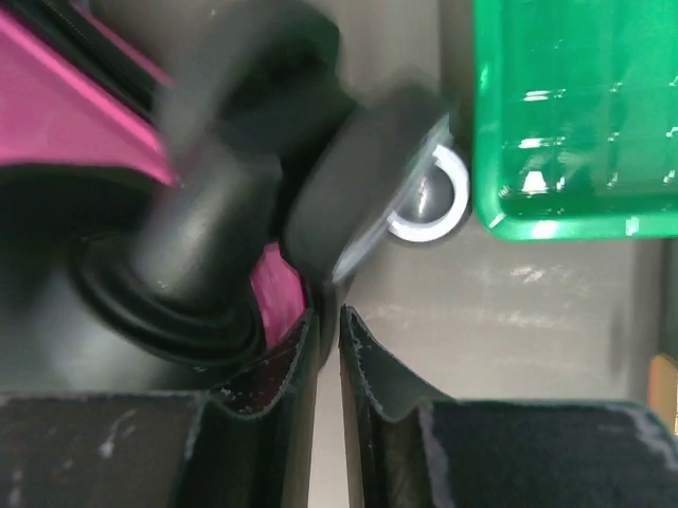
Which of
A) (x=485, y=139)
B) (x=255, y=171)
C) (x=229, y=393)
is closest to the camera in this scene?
(x=229, y=393)

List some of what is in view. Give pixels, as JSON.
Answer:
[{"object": "black wheel", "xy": [424, 195]}]

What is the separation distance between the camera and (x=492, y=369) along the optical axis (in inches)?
10.28

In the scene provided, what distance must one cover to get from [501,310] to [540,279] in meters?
0.029

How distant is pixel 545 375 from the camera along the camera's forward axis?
0.254 metres

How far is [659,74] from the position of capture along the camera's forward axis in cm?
21.4

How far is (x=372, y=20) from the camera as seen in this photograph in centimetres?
24.3

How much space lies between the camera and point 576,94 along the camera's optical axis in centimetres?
22.4

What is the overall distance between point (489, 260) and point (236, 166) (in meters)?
0.181

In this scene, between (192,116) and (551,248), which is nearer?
(192,116)

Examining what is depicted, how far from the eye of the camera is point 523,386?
25.8 cm

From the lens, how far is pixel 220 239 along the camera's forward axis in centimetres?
12.6

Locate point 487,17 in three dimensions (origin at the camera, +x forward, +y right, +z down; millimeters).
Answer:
(174, 63, -102)

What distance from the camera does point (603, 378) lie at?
246 millimetres

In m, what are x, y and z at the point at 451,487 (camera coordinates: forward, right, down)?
(0.030, 0.008, 0.017)

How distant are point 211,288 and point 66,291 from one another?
4.4 cm

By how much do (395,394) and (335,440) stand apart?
0.811ft
